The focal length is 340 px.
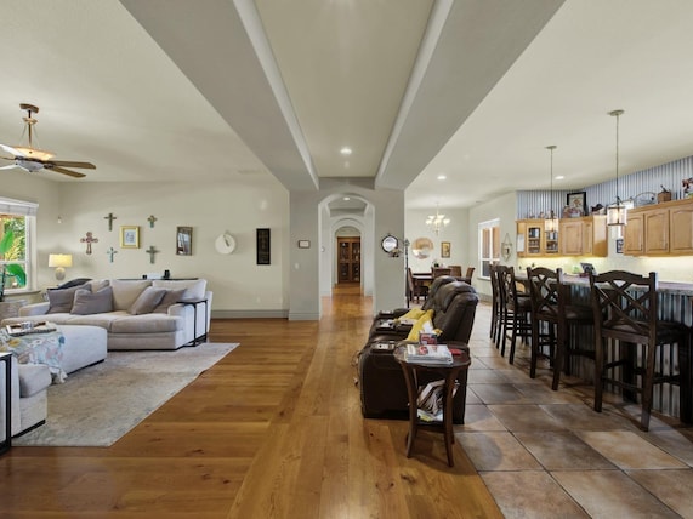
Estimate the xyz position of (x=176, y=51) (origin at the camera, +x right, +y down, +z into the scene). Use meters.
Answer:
(-1.08, -1.32, 2.15)

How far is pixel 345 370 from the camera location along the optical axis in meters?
3.78

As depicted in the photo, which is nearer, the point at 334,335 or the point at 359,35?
the point at 359,35

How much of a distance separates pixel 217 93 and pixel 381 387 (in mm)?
2687

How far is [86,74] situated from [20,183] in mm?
4916

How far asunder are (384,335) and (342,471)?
4.94ft

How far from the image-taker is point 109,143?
15.7ft

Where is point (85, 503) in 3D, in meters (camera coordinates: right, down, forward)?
(-1.35, 1.27, 1.76)

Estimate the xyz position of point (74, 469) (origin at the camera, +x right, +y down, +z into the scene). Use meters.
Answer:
(-1.63, 1.27, 2.03)

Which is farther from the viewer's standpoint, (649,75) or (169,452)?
(649,75)

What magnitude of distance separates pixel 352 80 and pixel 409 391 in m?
2.69

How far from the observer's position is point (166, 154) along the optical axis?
530cm

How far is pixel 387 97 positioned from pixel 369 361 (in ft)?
8.46

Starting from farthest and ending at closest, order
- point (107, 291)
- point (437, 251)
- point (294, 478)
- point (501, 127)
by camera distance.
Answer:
point (437, 251)
point (107, 291)
point (501, 127)
point (294, 478)

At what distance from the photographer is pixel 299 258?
6.76 meters

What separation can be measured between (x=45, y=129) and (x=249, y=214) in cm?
339

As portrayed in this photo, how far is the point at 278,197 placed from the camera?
7085 millimetres

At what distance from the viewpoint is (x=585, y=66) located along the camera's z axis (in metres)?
2.81

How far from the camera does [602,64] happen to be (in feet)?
9.15

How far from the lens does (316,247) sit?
6713 millimetres

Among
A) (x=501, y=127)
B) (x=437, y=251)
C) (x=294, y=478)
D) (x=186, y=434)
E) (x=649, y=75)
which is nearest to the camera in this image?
(x=294, y=478)

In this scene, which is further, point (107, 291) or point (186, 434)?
point (107, 291)

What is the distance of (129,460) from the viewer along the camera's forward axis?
2.13 m
